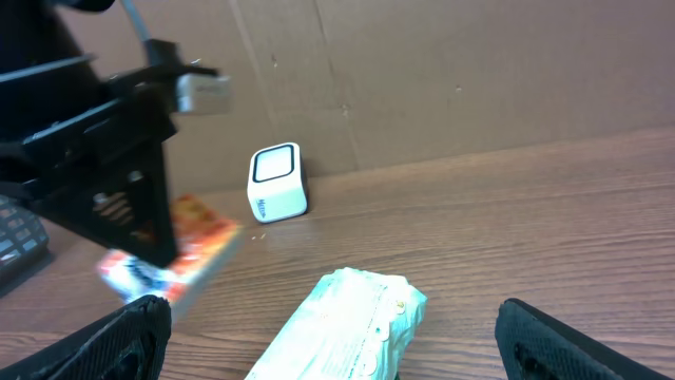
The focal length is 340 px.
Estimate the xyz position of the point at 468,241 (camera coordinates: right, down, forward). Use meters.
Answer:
(0.154, 0.060, 0.391)

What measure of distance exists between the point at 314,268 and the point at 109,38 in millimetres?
623

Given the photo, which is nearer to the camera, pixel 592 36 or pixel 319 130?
pixel 592 36

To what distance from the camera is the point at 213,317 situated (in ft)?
1.282

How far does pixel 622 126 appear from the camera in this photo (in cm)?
50.9

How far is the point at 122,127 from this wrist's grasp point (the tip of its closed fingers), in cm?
13.4

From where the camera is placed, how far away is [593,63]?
1.581 feet

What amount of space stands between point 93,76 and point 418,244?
0.351 meters

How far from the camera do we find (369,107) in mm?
593

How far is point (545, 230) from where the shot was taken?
1.228 feet

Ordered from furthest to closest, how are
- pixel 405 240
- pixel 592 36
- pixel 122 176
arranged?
pixel 592 36 → pixel 405 240 → pixel 122 176

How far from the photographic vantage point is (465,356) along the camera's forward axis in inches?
10.69

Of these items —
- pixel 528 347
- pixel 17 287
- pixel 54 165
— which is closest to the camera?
pixel 528 347

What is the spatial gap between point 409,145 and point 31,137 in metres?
0.541

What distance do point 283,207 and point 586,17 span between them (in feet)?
1.655

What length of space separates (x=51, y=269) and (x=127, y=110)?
0.655 meters

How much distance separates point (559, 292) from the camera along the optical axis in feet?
0.981

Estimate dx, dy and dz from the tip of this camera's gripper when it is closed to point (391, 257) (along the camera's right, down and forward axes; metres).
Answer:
(0.068, 0.046, 0.310)

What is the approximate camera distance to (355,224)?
0.487m

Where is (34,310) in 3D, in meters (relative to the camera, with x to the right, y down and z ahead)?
(-0.450, 0.183, 0.508)

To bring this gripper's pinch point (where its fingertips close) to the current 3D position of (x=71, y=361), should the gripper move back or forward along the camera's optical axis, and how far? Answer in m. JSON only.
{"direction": "back", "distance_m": 0.033}

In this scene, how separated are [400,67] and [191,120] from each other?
1.420 feet

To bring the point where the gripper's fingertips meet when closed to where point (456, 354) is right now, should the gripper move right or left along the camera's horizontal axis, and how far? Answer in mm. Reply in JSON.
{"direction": "right", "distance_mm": 98}

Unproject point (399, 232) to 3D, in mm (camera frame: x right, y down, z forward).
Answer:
(84, 57, 442)

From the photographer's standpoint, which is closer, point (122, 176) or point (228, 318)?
point (122, 176)

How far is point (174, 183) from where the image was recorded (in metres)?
0.801

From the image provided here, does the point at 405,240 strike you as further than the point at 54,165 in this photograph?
Yes
